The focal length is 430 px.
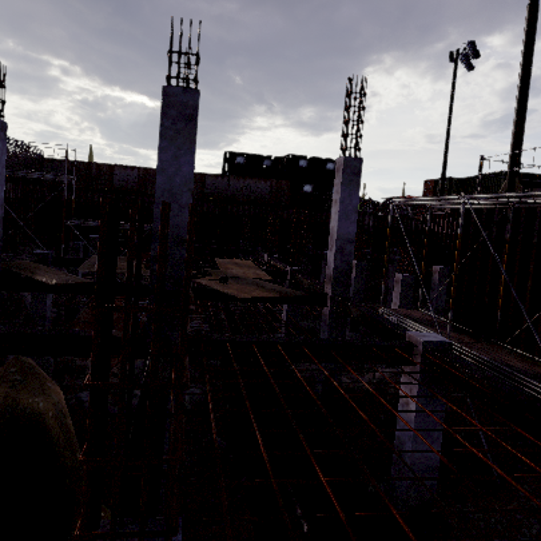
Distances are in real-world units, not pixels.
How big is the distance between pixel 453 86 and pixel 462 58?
6.10 feet

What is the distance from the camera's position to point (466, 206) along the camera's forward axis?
13723 mm

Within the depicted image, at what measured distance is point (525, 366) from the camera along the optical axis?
34.1 feet

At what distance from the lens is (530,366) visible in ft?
34.3

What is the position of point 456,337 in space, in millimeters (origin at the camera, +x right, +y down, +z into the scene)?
(5258, 1836, 12567)

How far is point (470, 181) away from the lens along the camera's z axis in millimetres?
28431

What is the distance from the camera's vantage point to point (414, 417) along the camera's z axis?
8.33 meters

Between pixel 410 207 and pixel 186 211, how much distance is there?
1910 inches

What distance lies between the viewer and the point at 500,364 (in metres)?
10.5

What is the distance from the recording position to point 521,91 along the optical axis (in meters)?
12.8

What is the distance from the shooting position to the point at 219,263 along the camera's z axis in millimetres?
18021

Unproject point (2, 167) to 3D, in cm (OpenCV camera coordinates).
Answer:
(-722, -279, 1101)

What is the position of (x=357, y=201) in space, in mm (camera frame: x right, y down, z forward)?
(2572, -2125, 12755)

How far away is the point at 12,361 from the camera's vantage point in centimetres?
891

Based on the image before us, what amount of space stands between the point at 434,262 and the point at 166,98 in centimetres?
2634
